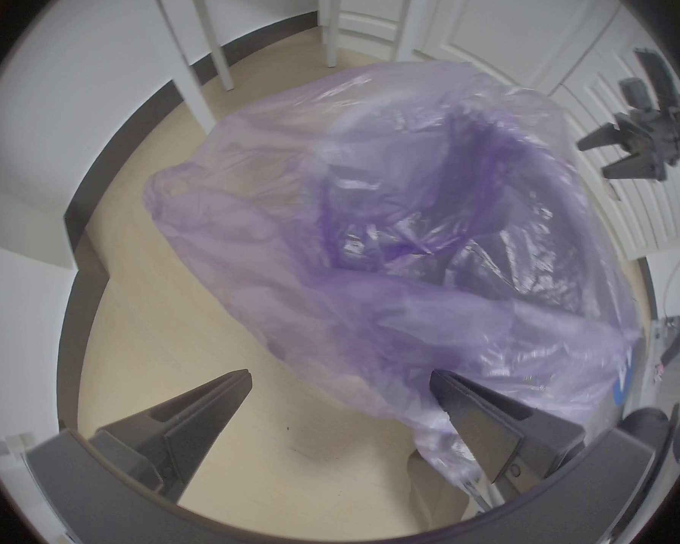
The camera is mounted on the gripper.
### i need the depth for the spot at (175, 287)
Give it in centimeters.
30.8 centimeters

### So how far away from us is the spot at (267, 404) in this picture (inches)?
10.9 inches

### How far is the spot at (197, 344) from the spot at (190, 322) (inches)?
1.7 inches

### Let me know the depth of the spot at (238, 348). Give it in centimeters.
29.5 centimeters

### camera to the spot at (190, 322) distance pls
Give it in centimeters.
29.8 centimeters

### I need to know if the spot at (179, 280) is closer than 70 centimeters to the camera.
Yes

